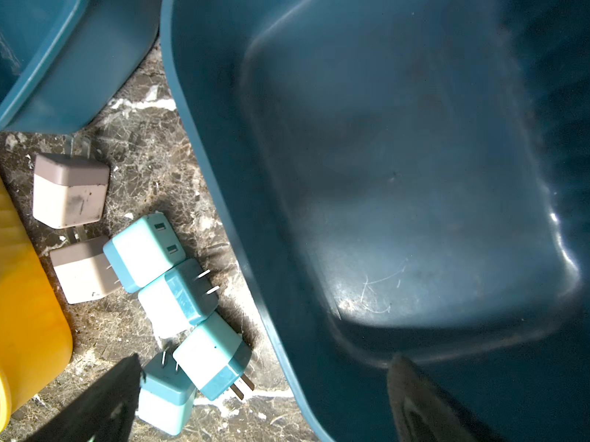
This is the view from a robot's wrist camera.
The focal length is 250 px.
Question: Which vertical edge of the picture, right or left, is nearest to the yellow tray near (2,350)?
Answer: left

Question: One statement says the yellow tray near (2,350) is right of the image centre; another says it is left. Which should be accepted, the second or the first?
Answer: the second

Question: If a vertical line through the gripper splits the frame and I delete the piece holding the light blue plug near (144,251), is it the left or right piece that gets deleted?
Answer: left

